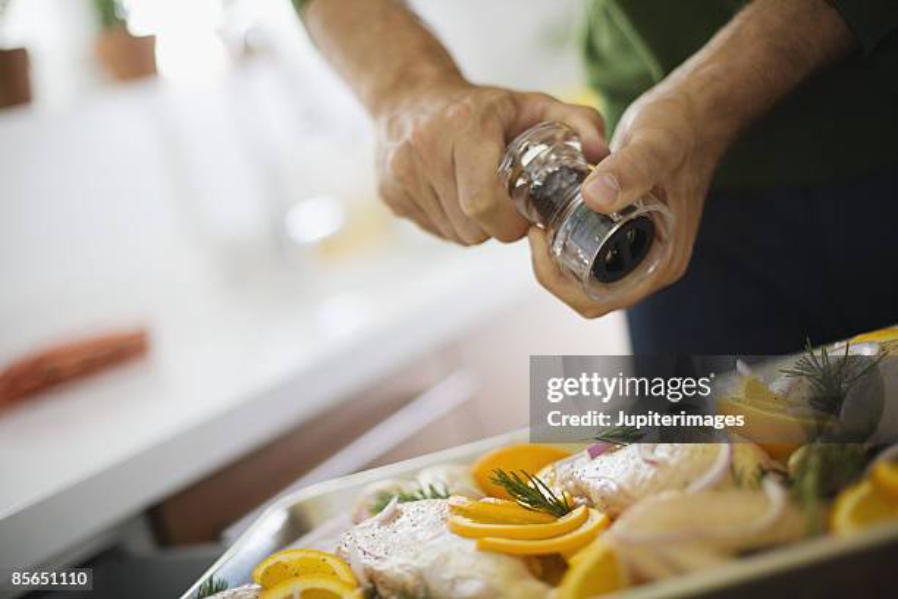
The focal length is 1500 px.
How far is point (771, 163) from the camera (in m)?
1.265
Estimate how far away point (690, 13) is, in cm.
124.7
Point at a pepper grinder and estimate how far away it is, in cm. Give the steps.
Position in the image: (575, 223)
Edges: (512, 141), (643, 278)
Size in pixels = sqrt((643 - 512)^2 + (278 - 141)^2) = 190 px
Actual size: about 12.1 cm
Depth = focal length * actual size / size in pixels = 1500 * 12.1 / 190 = 95.5 cm
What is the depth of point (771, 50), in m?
1.082
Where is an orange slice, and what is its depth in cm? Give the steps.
Position in the image: (518, 529)
Edges: (451, 530), (584, 521)
Size in pixels = sqrt((584 - 451)^2 + (530 - 521)^2) = 133 px
Actual size: about 6.9 cm
Depth = focal length * actual size / size in pixels = 1500 * 6.9 / 133 = 77.8 cm
